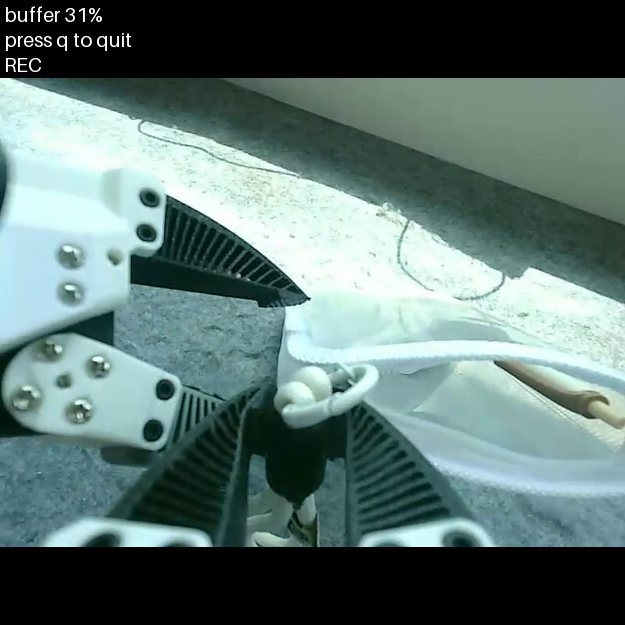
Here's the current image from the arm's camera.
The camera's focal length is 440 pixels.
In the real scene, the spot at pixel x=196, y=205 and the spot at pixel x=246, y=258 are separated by 11 in, point to point.
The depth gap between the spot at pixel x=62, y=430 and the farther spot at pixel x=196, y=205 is 12 in.
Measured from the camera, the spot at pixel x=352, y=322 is 12 in away.
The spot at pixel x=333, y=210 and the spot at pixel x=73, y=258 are 13 in apart.
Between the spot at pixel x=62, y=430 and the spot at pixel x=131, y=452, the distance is 1 in.
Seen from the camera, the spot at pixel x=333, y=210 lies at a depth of 16 in.
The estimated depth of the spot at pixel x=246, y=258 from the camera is 6 in.
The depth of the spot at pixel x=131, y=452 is 5 in.
